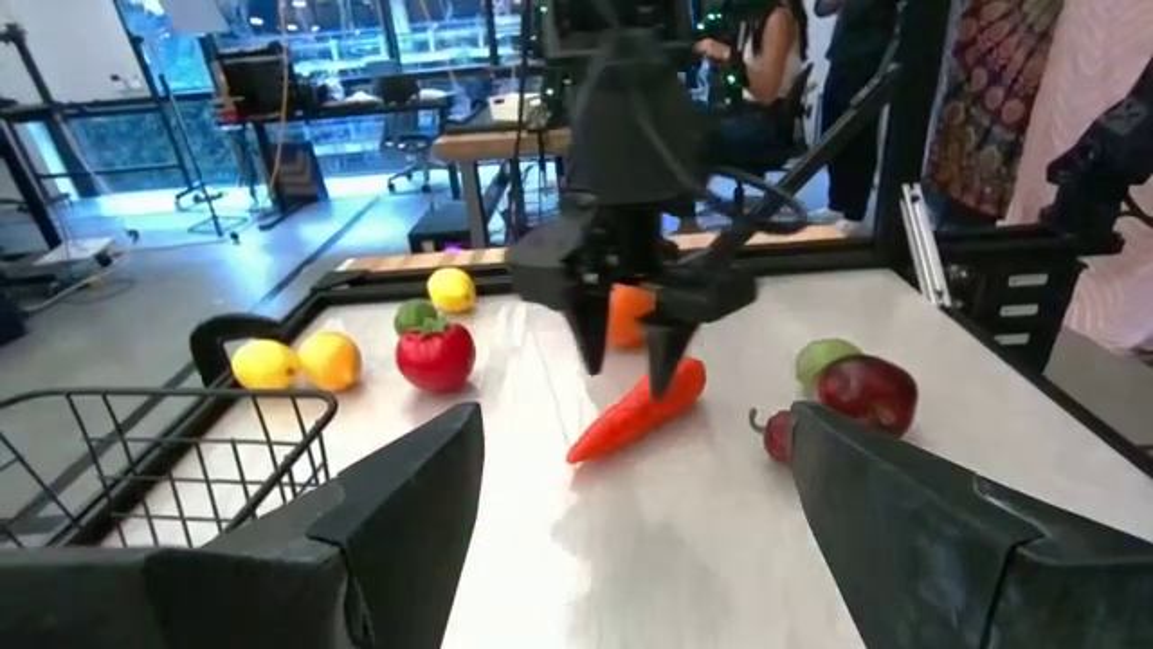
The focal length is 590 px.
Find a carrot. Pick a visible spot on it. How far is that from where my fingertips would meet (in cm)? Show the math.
Where the fingertips would meet: pixel (636, 432), depth: about 11.0 cm
Carrot: pixel (638, 413), depth: about 45.0 cm
Forward = object depth - fingertip depth = 45.0 - 11.0 = 34.0 cm
Right of the fingertips: about 3.3 cm
Down from the fingertips: about 4.5 cm
Total distance = sqrt(forward^2 + right^2 + down^2) = sqrt(34.0^2 + 3.3^2 + 4.5^2) = 34.5 cm
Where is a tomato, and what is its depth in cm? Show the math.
Pixel: (435, 348)
Edge pixels: (397, 356), (474, 356)
Span in the image = 474 - 397 = 77 px
Real span: about 6.9 cm
Distance = focal length * real span / span in the image = 590 * 6.9 / 77 = 52.9 cm
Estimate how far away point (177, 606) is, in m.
0.04
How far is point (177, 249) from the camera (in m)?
3.68
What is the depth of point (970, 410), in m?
0.47
